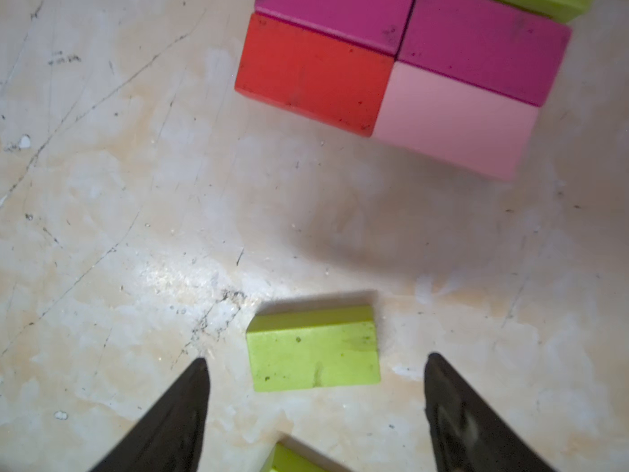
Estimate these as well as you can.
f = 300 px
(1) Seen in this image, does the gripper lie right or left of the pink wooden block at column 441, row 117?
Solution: left
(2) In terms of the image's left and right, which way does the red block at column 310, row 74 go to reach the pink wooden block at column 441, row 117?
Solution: right
